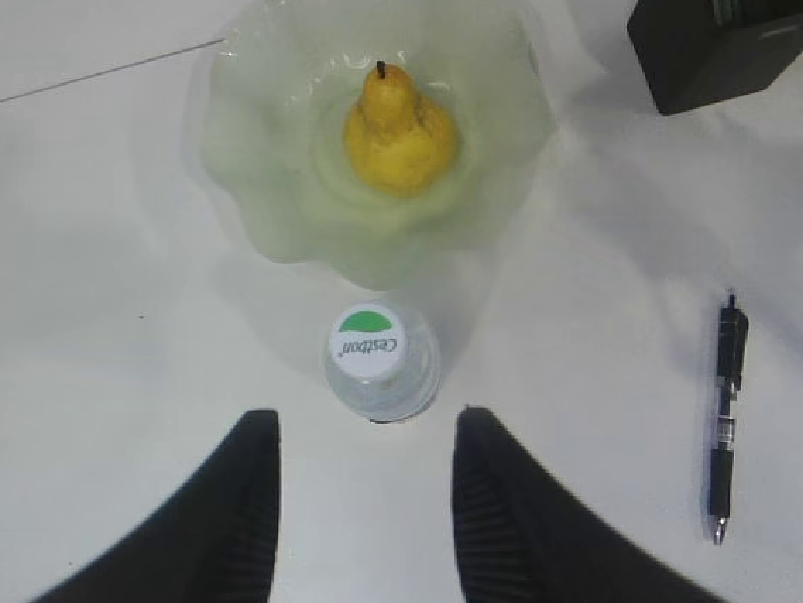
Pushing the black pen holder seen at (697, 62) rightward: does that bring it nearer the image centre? no
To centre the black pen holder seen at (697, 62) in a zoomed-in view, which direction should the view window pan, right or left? right
